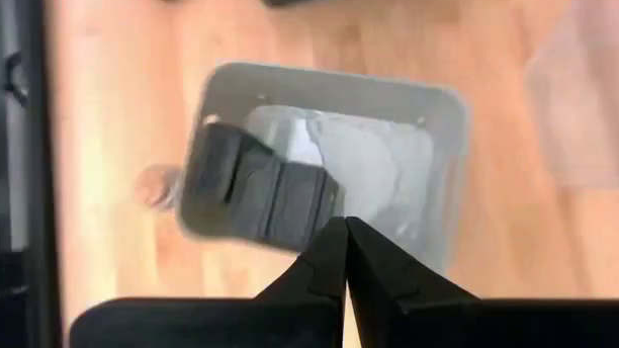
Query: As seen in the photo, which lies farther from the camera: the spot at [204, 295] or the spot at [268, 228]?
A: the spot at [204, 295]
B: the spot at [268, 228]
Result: A: the spot at [204, 295]
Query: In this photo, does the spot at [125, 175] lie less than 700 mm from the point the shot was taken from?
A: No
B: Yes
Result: B: Yes
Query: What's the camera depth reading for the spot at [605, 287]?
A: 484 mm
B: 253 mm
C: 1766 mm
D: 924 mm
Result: B: 253 mm
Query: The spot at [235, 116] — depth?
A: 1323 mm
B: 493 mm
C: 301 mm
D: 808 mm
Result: C: 301 mm
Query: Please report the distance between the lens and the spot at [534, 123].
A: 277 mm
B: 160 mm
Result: A: 277 mm
